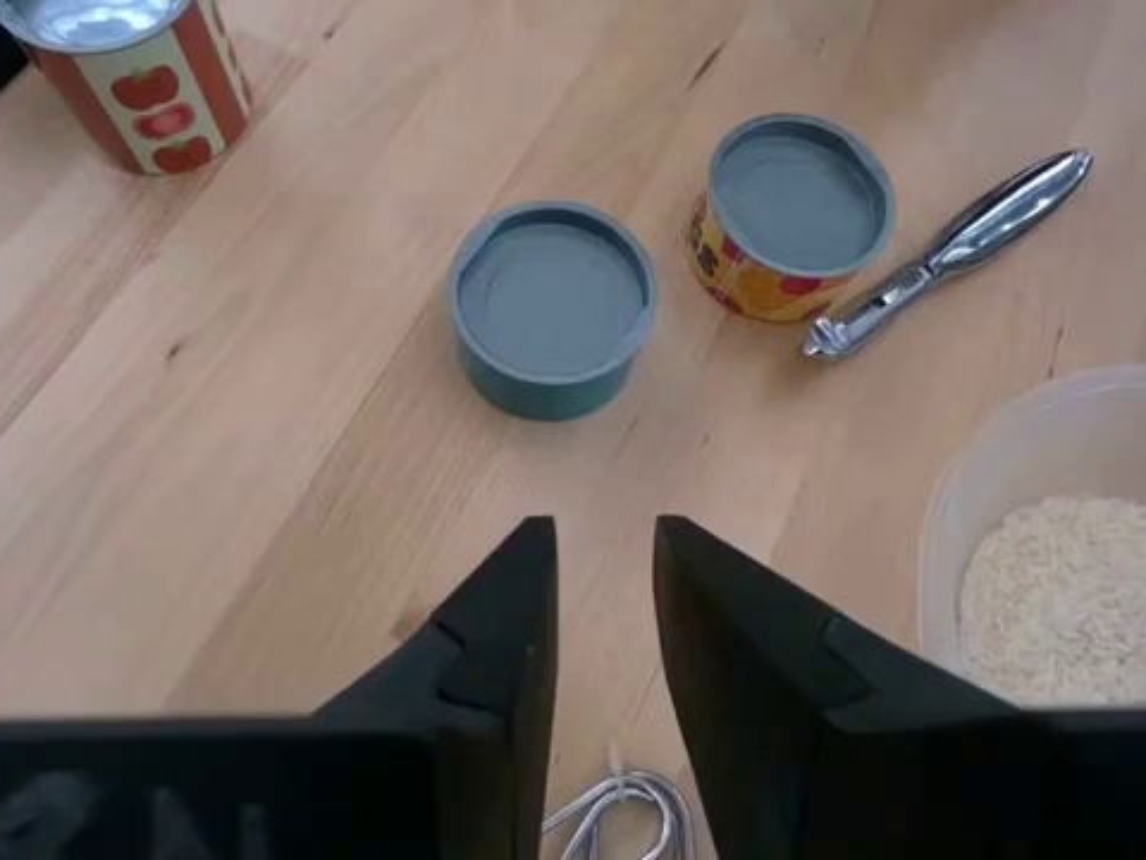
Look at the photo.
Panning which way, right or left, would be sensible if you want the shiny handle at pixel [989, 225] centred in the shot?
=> Right
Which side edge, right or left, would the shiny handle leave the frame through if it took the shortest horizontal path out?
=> Right
